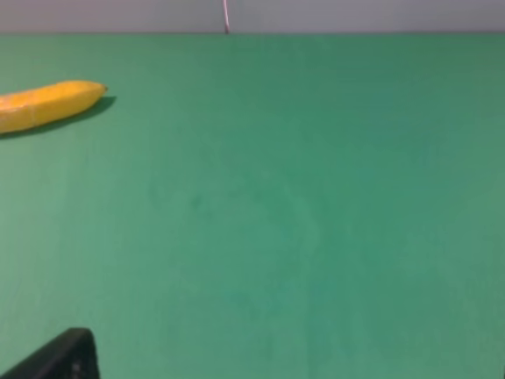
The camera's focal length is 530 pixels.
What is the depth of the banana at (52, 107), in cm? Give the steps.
Actual size ≈ 3.4 cm
Endpoints: (47, 86), (55, 120)
Apparent size = sqrt((55 - 47)^2 + (120 - 86)^2) = 35 px
Depth = focal length * actual size / apparent size = 530 * 3.4 / 35 = 51.5 cm
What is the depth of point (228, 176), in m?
0.51
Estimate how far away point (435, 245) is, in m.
0.46
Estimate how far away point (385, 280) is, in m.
0.43
